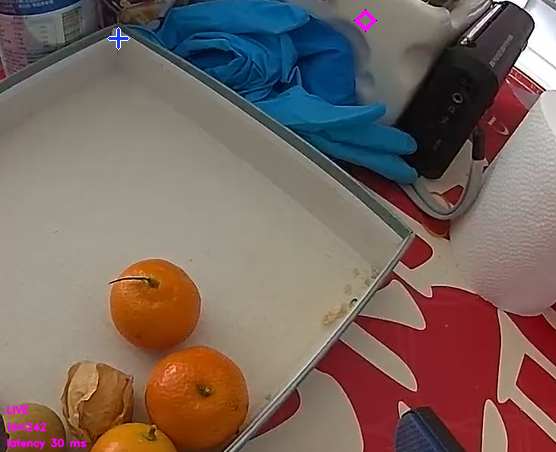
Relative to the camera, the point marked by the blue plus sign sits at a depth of 10.1 inches.
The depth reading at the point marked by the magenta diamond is 9.3 inches.
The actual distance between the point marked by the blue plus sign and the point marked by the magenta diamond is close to 5.6 inches.
